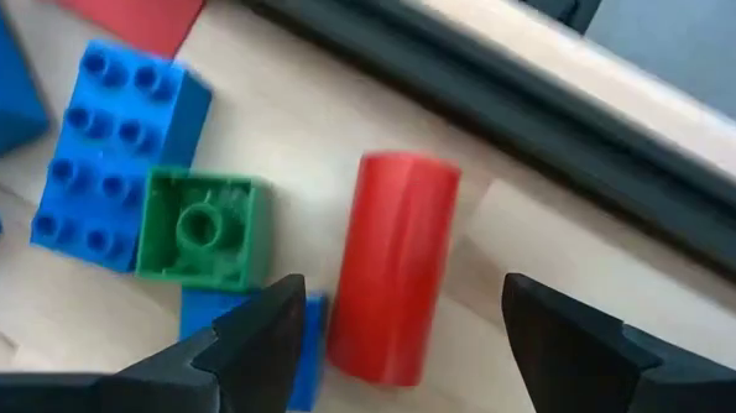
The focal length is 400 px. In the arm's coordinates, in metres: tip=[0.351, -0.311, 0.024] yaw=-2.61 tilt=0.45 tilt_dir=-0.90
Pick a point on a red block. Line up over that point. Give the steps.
Red block: at (392, 265)
Spot straight below the gripper: (404, 292)
Offset right in the picture ≈ -0.003 m
Offset up in the picture ≈ 0.006 m
Picture right, in the arm's axes = (cos(yaw), sin(yaw)) = (cos(-2.61), sin(-2.61)) = (-0.862, -0.507)
Picture up, in the arm's axes = (-sin(yaw), cos(yaw)) = (0.507, -0.862)
Move = offset right * picture right + offset up * picture up = -0.003 * (-0.862, -0.507) + 0.006 * (0.507, -0.862) = (0.006, -0.004) m
New position = tip + move = (0.351, -0.311) + (0.006, -0.004) = (0.357, -0.315) m
Length of the move = sqrt(0.006^2 + (-0.004)^2) = 0.007 m
Lined up before the move (within 0.02 m)? 0.007 < 0.02, so yes
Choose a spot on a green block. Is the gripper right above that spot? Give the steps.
Green block: at (199, 228)
Spot straight below the gripper: (404, 292)
Offset right in the picture ≈ -0.059 m
Offset up in the picture ≈ 0.017 m
Picture right, in the arm's axes = (cos(yaw), sin(yaw)) = (cos(-2.61), sin(-2.61)) = (-0.862, -0.507)
Picture up, in the arm's axes = (-sin(yaw), cos(yaw)) = (0.507, -0.862)
Move = offset right * picture right + offset up * picture up = -0.059 * (-0.862, -0.507) + 0.017 * (0.507, -0.862) = (0.059, 0.015) m
New position = tip + move = (0.351, -0.311) + (0.059, 0.015) = (0.410, -0.296) m
Length of the move = sqrt(0.059^2 + 0.015^2) = 0.061 m
Lined up (within 0.02 m)? 0.061 >= 0.02, so no
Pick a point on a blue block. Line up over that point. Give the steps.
Blue block: at (120, 156)
Spot straight below the gripper: (404, 292)
Offset right in the picture ≈ -0.082 m
Offset up in the picture ≈ 0.038 m
Picture right, in the arm's axes = (cos(yaw), sin(yaw)) = (cos(-2.61), sin(-2.61)) = (-0.862, -0.507)
Picture up, in the arm's axes = (-sin(yaw), cos(yaw)) = (0.507, -0.862)
Move = offset right * picture right + offset up * picture up = -0.082 * (-0.862, -0.507) + 0.038 * (0.507, -0.862) = (0.090, 0.009) m
New position = tip + move = (0.351, -0.311) + (0.090, 0.009) = (0.441, -0.302) m
Length of the move = sqrt(0.090^2 + 0.009^2) = 0.090 m
Lined up before the move (within 0.02 m)? 0.090 >= 0.02, so no
